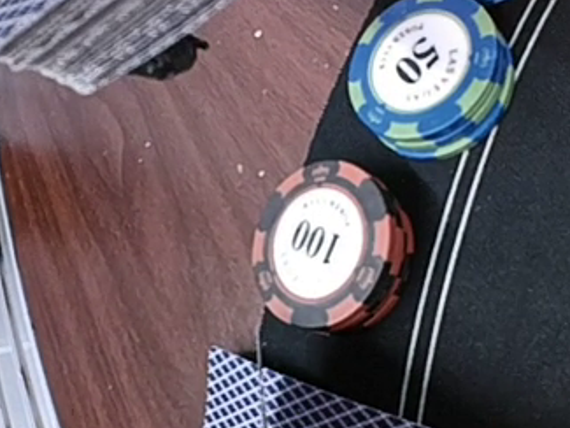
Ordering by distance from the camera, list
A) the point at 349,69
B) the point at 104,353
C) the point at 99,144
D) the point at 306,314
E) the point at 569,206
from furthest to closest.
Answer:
the point at 99,144
the point at 104,353
the point at 349,69
the point at 306,314
the point at 569,206

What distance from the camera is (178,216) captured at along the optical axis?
7.84 inches

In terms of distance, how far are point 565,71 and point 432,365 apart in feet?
0.23

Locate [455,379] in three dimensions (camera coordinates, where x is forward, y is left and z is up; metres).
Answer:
(0.120, -0.036, -0.035)

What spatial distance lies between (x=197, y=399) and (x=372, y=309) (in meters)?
0.07

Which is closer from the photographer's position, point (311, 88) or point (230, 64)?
point (311, 88)

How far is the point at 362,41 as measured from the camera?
14.7 centimetres

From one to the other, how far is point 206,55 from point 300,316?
118 millimetres

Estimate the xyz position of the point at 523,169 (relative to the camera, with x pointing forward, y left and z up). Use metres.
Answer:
(0.122, -0.052, 0.010)

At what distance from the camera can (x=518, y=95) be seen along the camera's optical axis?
0.415 feet

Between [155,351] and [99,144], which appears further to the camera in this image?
[99,144]

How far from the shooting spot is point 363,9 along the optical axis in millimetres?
167

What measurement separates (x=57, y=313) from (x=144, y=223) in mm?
67

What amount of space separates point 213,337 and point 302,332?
0.118 ft

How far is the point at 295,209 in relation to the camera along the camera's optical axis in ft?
0.47

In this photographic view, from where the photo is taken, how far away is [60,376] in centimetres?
22.7

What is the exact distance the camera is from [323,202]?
0.14 meters

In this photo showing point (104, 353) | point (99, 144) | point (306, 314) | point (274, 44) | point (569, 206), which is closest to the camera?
point (569, 206)

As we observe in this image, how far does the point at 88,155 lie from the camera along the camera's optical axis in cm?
25.2

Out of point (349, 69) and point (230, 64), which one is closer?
point (349, 69)

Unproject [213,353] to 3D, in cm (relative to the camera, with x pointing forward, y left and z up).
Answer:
(16.5, 2.0, -3.9)

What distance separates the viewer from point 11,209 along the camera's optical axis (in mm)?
300

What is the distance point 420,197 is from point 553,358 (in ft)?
0.16
